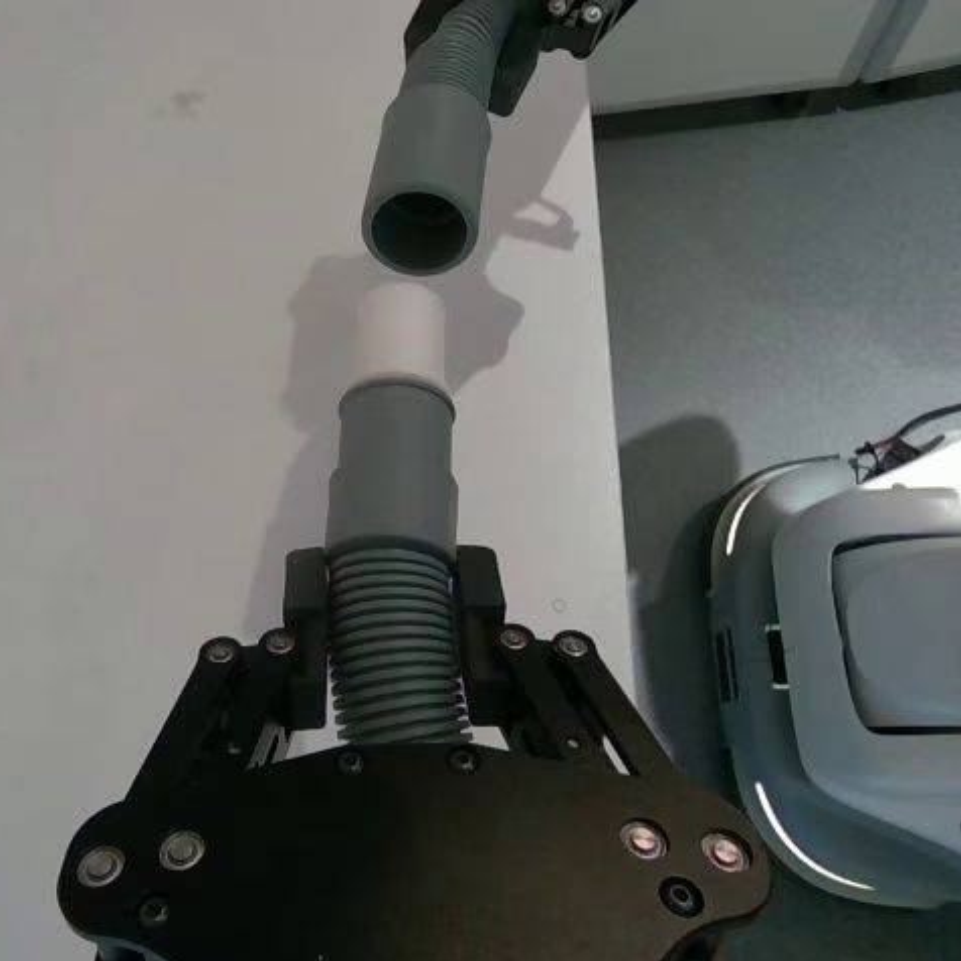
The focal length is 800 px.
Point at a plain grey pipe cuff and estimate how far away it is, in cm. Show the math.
Position in the image: (433, 150)
Endpoints: (375, 171), (481, 186)
Size in pixels = √((481 − 375)² + (186 − 171)²) = 107 px
True size ≈ 2.8 cm
Distance from the camera = focal length × true size ÷ size in pixels = 800 × 2.8 ÷ 107 = 20.9 cm
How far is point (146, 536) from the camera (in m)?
0.31
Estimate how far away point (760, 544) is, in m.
0.83
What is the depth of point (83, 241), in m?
0.36
